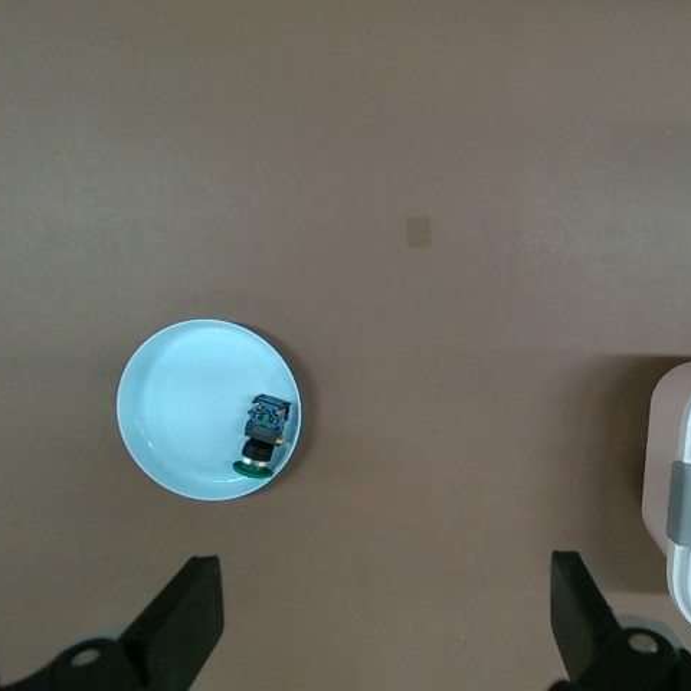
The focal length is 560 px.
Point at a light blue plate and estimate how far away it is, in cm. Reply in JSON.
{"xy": [192, 380], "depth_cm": 57.0}
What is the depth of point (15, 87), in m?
0.540
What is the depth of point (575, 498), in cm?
58.7
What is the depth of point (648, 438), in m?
0.566
